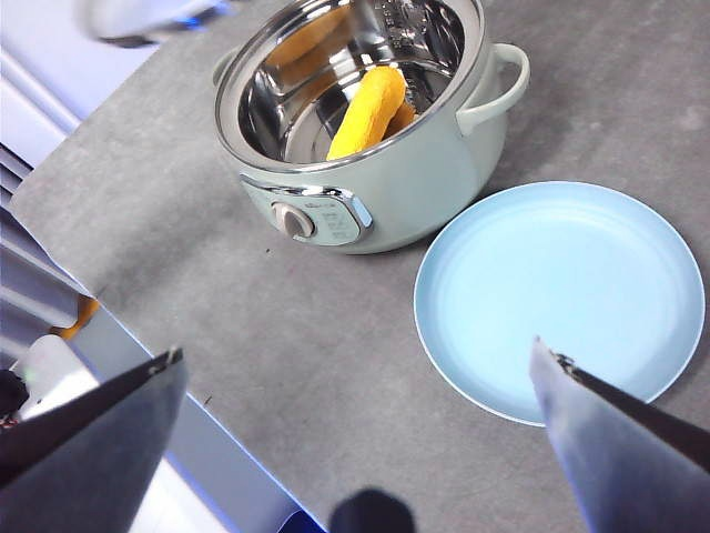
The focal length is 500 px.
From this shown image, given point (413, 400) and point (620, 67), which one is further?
point (620, 67)

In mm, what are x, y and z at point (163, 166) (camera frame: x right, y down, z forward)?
(-260, -128, 652)

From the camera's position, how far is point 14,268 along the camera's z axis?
4.748ft

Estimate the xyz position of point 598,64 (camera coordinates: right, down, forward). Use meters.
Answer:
(0.228, -0.194, 0.489)

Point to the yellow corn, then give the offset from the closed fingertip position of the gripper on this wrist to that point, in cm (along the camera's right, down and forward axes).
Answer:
(372, 106), offset (0.8, -16.8, 31.5)

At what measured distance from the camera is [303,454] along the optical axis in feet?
1.29

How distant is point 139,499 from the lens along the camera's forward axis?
0.11 metres

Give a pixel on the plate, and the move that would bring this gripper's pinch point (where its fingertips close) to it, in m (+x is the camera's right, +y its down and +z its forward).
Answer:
(560,293), offset (0.151, -0.004, 0.249)

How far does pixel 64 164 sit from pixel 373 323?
57.1 centimetres

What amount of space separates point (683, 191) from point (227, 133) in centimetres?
37.2

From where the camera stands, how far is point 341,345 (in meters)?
0.43

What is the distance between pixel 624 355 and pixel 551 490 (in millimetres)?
103

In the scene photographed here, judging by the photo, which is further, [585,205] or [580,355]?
[585,205]

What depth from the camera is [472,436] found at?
35.8 cm

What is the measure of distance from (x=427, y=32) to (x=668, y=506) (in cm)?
44.6

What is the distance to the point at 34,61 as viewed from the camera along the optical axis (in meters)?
1.22

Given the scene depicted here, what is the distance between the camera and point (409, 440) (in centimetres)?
37.2

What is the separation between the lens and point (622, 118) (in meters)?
0.45

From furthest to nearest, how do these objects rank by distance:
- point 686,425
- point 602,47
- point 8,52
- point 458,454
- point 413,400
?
point 8,52 > point 602,47 > point 413,400 > point 458,454 > point 686,425
